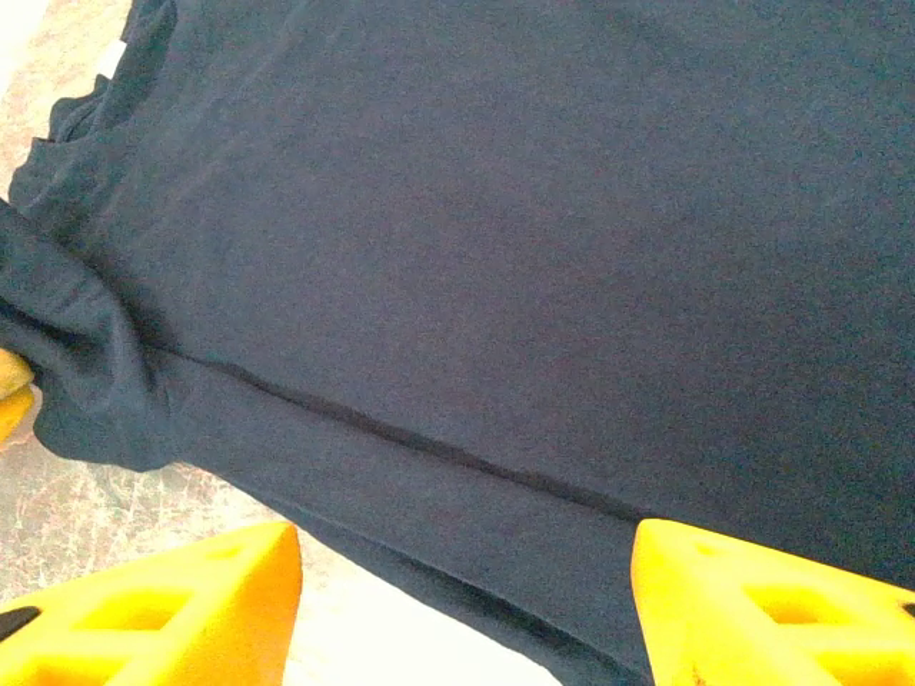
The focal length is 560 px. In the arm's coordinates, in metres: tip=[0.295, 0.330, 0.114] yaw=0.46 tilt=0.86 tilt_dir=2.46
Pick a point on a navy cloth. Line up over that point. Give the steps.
Navy cloth: at (491, 282)
Spot straight below the gripper: (595, 532)
Offset right in the image ~ -0.033 m
Offset up in the image ~ 0.090 m
Image right, in the arm's axes = (cos(yaw), sin(yaw)) = (cos(0.46), sin(0.46)) = (0.896, 0.444)
Image up, in the arm's axes = (-sin(yaw), cos(yaw)) = (-0.444, 0.896)
Move = offset right * image right + offset up * image up = -0.033 * (0.896, 0.444) + 0.090 * (-0.444, 0.896) = (-0.070, 0.066) m
Target = tip + move = (0.295, 0.330) + (-0.070, 0.066) = (0.225, 0.396) m
Length of the move = sqrt((-0.070)**2 + 0.066**2) = 0.096 m
Lined up before moving (within 0.02 m)? 0.096 >= 0.02, so no
